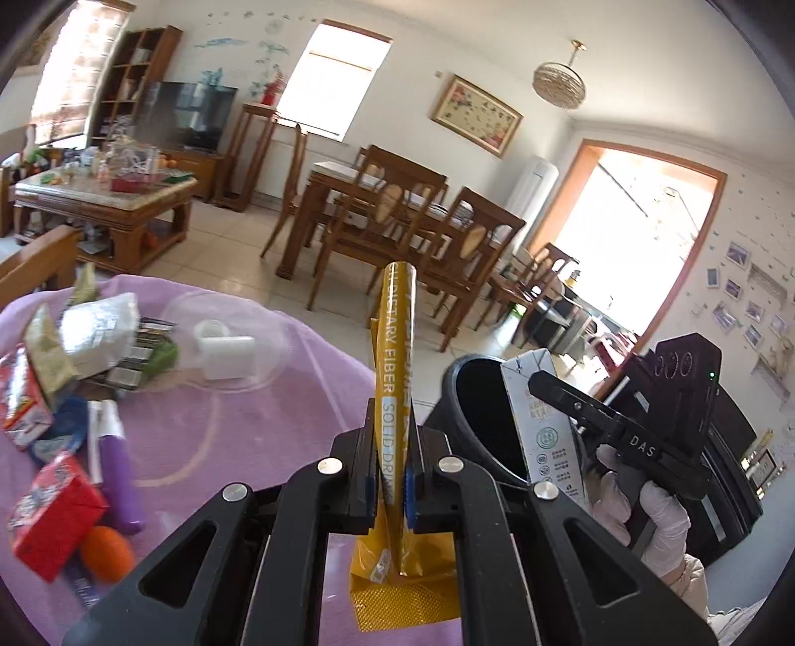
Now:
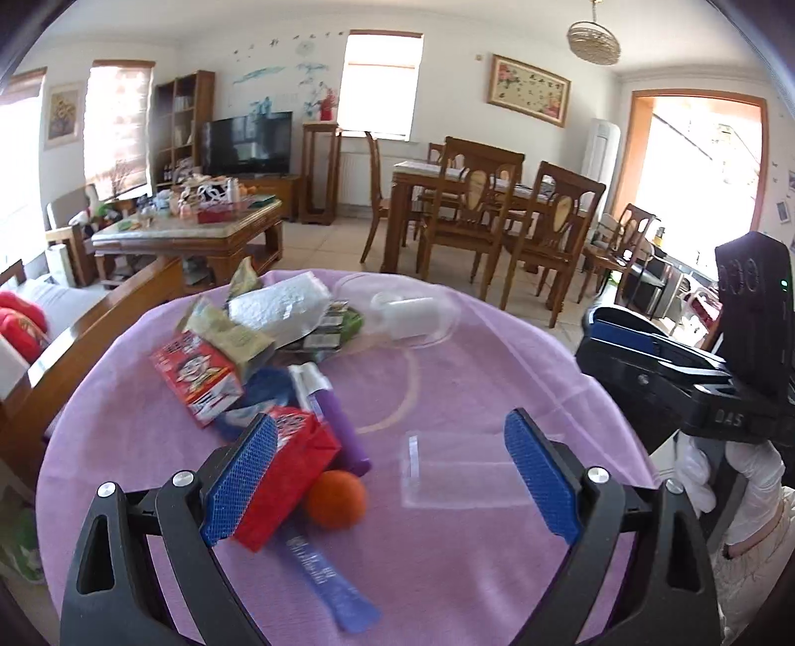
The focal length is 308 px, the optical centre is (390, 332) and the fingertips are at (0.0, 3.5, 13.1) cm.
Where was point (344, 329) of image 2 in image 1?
[149, 364]
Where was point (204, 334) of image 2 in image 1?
[31, 352]
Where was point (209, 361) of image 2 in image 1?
[25, 386]
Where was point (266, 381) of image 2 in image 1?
[72, 412]
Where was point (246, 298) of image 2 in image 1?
[77, 311]
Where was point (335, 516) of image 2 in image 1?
[100, 571]
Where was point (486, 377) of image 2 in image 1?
[293, 438]
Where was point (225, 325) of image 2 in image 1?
[49, 345]
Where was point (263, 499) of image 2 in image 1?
[42, 545]
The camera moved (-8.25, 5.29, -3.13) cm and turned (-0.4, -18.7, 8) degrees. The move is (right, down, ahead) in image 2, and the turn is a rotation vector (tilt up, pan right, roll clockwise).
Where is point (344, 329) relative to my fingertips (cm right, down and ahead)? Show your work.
Match in image 1: (149, 364)
Lens distortion: too large to triangulate
Depth by eye ≈ 30.9 cm
Right of the camera = (x − centre x) × depth ÷ focal length = (344 − 390) × 30.9 ÷ 308 = -4.6 cm
Down from the camera = (y − centre y) × depth ÷ focal length = (329 − 332) × 30.9 ÷ 308 = -0.3 cm
From the fingertips = (right, down, depth) − fingertips = (-4.6, -0.3, 30.9) − (0.0, 3.5, 13.1) = (-4.6, -3.8, 17.8) cm
Would the fingertips close on that exact spot? no
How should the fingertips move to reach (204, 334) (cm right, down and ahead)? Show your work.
Match in image 1: (31, 352)
Lens distortion: too large to triangulate
Depth by eye ≈ 24.4 cm
Right of the camera ≈ -16.9 cm
Down from the camera ≈ 0.2 cm
From the fingertips = (right, down, depth) − fingertips = (-16.9, 0.2, 24.4) − (0.0, 3.5, 13.1) = (-16.9, -3.3, 11.3) cm
Would the fingertips close on that exact spot? no
